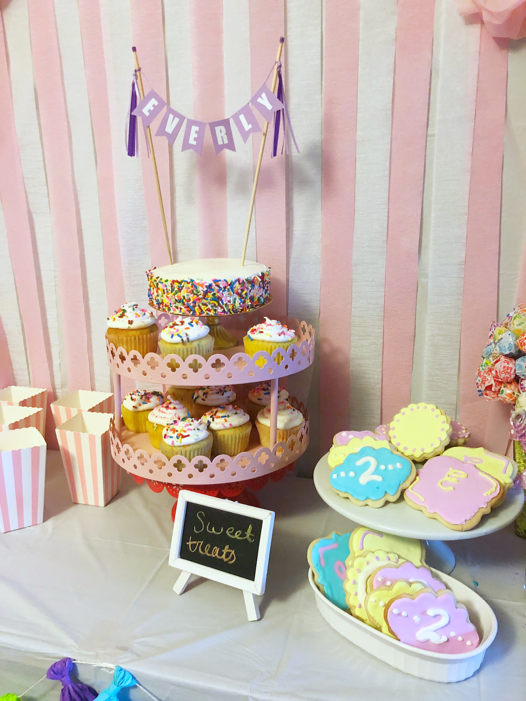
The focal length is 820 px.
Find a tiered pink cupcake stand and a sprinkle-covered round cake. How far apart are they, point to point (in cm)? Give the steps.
Tiered pink cupcake stand: pixel (208, 374), depth ≈ 100.8 cm
Sprinkle-covered round cake: pixel (209, 287), depth ≈ 104.8 cm
Difference across the image ≈ 11.1 cm
Depth difference = 104.8 − 100.8 = 4.0 cm
Straight-line distance = √(difference across the image² + depth difference²) = √(11.1² + 4.0²) = 11.8 cm
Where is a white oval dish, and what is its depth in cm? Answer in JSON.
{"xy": [415, 655], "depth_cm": 87.7}
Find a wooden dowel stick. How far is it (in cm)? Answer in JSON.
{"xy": [260, 158], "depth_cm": 110.7}
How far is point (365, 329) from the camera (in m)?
1.21
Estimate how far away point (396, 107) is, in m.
1.12
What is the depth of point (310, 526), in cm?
115.6
